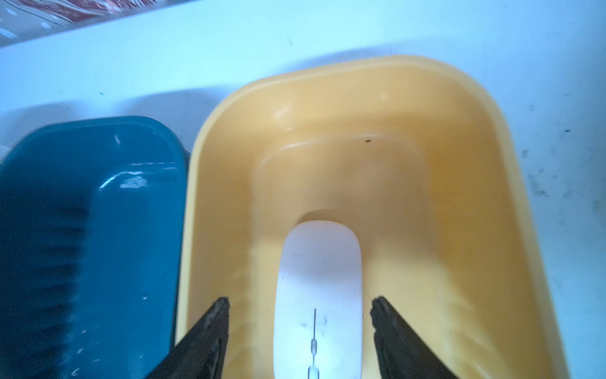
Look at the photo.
Prompt: How far forward along the approach axis does the pale oval mouse at (319, 279) sit relative to the gripper's fingertips? Use a full sentence.
Response: Along the gripper's pointing direction, the pale oval mouse at (319, 279) lies ahead of the fingertips by 3.4 cm.

Prompt: To center the gripper on the pale oval mouse at (319, 279), go left or right? Use a full sentence.
Response: From the hand's current position, the pale oval mouse at (319, 279) is to the right.

Prompt: depth from camera for the yellow bin at (360, 82)
Use a full sentence.
Response: The yellow bin at (360, 82) is at a depth of 12.6 cm.

Prompt: How far apart sideways are the gripper tips and the yellow bin at (360, 82), and in what direction? Use a full sentence.
Response: To be in line with the yellow bin at (360, 82), the fingertips should slide 3.4 cm right.

